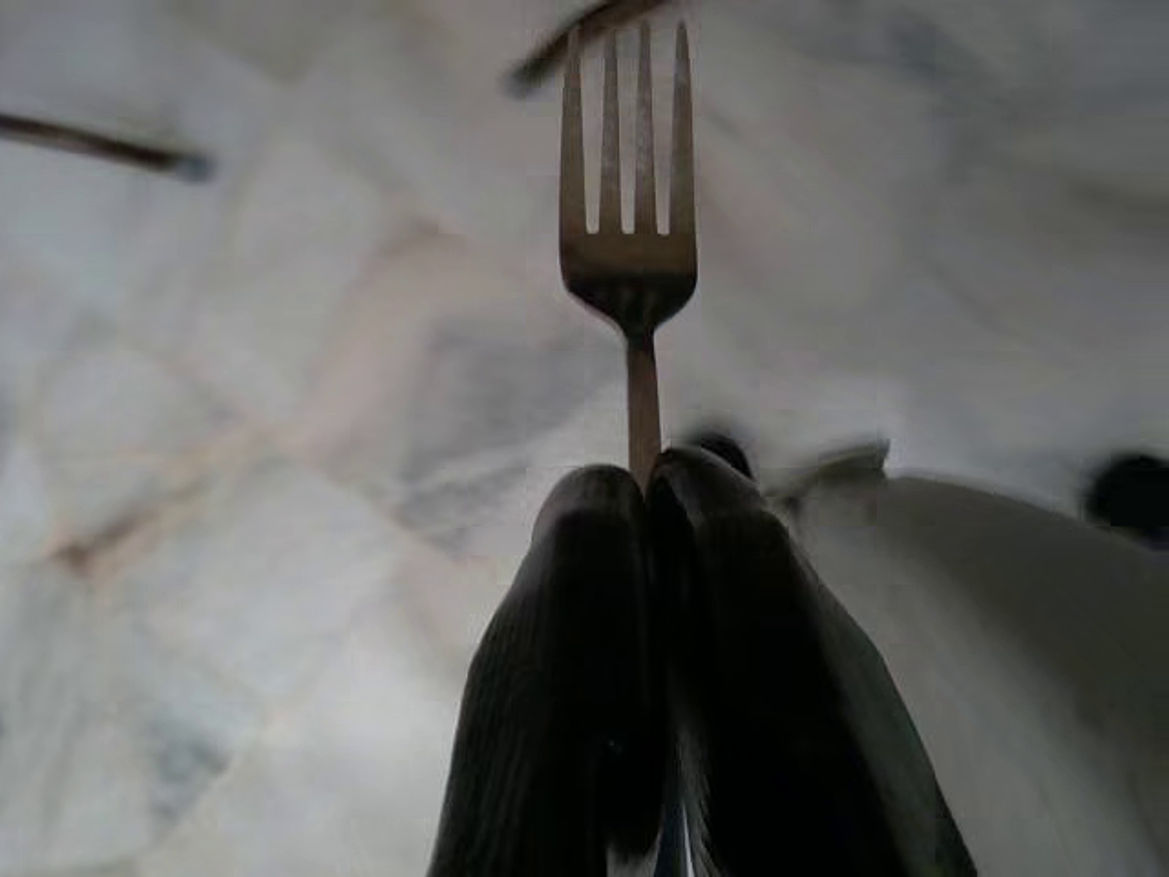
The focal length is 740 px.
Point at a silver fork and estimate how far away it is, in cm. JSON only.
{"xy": [634, 278], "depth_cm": 12.1}
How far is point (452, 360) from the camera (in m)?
0.686
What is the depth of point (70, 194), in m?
0.820
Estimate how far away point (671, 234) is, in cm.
12.1
